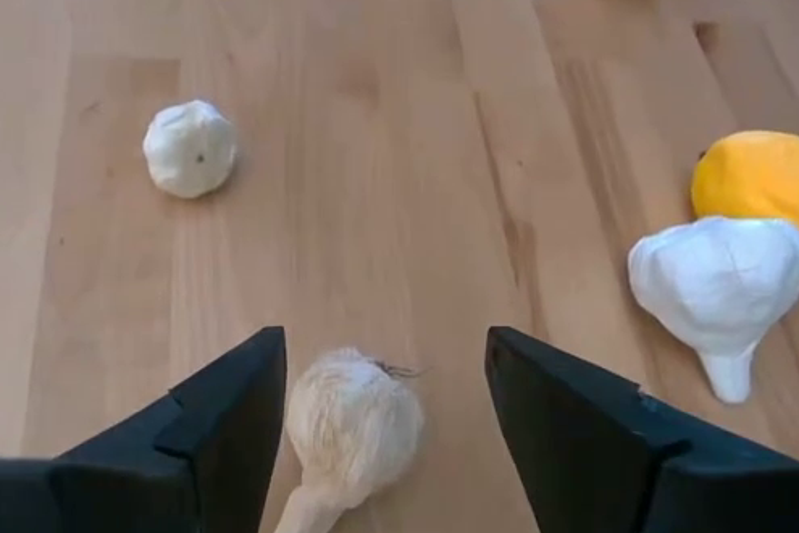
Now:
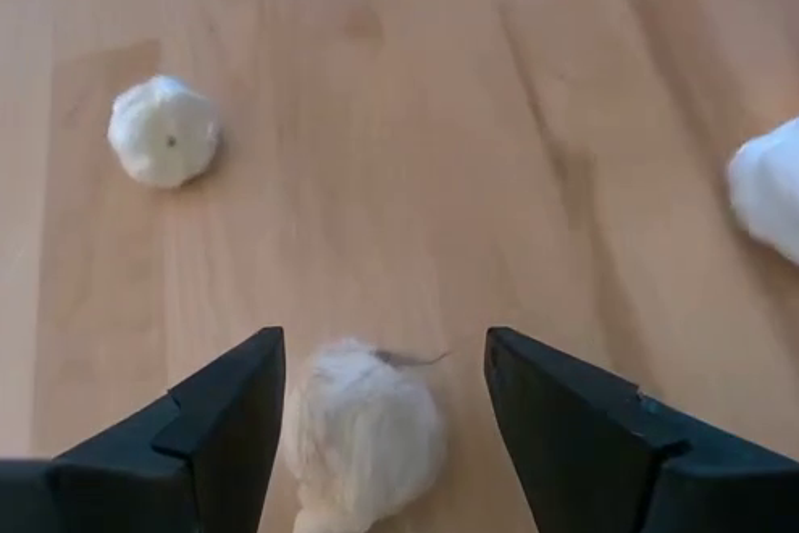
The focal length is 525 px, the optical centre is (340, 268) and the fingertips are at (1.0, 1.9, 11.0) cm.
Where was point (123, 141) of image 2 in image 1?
[158, 151]
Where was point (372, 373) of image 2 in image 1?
[378, 377]
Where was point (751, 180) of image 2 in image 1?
[645, 268]
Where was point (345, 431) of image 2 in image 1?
[359, 421]
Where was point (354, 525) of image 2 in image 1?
[349, 500]
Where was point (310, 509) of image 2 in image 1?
[309, 486]
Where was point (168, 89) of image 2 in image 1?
[207, 114]
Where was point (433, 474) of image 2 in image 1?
[413, 462]
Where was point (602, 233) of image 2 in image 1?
[537, 291]
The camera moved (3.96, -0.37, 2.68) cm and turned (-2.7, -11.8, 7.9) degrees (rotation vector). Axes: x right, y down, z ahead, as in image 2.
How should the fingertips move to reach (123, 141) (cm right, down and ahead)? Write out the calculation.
In image 1: (158, 151)
Lens distortion: small
Without the rotation = (158, 151) rotated by (2.7, 11.8, -7.9) degrees = (256, 149)
Parallax in x = 256 - 123 = 133 px
Pixels from centre = 256 - 340 = -84 px
Depth = (focal length · move right - pixels from centre · move ahead) / parallax = (525 · 3.96 - (-84) · 2.68) / 133 = (2079 - (-225.12)) / 133 = 2304.12 / 133 = 17.3 cm
Right of the camera = (x - centre x) · depth / focal length = (123 - 340) · 17.3 / 525 = -7.2 cm
Down from the camera = (y - centre y) · depth / focal length = (141 - 268) · 17.3 / 525 = -4.2 cm
Offset = (right, down, depth) - fingertips = (-7.2, -4.2, 17.3) - (1.0, 1.9, 11.0) = (-8.2, -6.1, 6.3) cm
Between the fingers? no
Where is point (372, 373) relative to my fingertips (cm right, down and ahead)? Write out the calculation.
In image 1: (378, 377)
Lens distortion: small
Without the rotation = (378, 377) rotated by (2.7, 11.8, -7.9) degrees = (502, 341)
Parallax in x = 502 - 372 = 130 px
Pixels from centre = 502 - 340 = 162 px
Depth = (focal length · move right - pixels from centre · move ahead) / parallax = (525 · 3.96 - 162 · 2.68) / 130 = (2079 - 434.16) / 130 = 1644.84 / 130 = 12.7 cm
Right of the camera = (x - centre x) · depth / focal length = (372 - 340) · 12.7 / 525 = 0.8 cm
Down from the camera = (y - centre y) · depth / focal length = (373 - 268) · 12.7 / 525 = 2.5 cm
Offset = (right, down, depth) - fingertips = (0.8, 2.5, 12.7) - (1.0, 1.9, 11.0) = (-0.2, 0.6, 1.7) cm
Between the fingers? maybe
